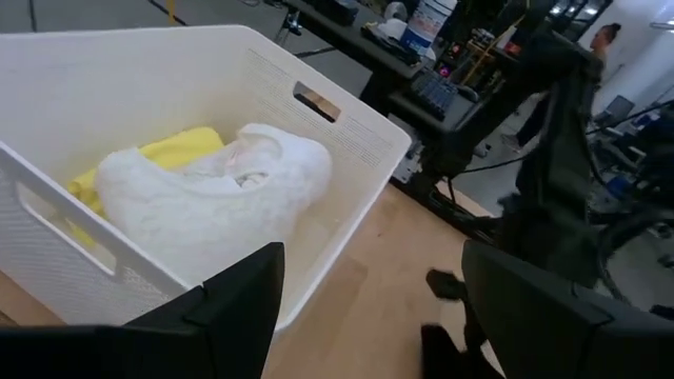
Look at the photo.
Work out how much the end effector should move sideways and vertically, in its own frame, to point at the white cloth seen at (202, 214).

Move the gripper 14.9 cm left and 8.1 cm down.

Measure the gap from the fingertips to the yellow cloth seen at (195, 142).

Looks like 44.1 cm.

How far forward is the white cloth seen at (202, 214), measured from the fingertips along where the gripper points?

21.6 cm in the pointing direction.

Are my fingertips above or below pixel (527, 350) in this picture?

In the picture, the fingertips are above pixel (527, 350).

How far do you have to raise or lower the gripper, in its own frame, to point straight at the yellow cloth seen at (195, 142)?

It's 4.2 cm down in the gripper's frame.

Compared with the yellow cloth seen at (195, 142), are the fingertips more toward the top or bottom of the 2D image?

The fingertips are nearer the bottom of the 2D image than the yellow cloth seen at (195, 142).

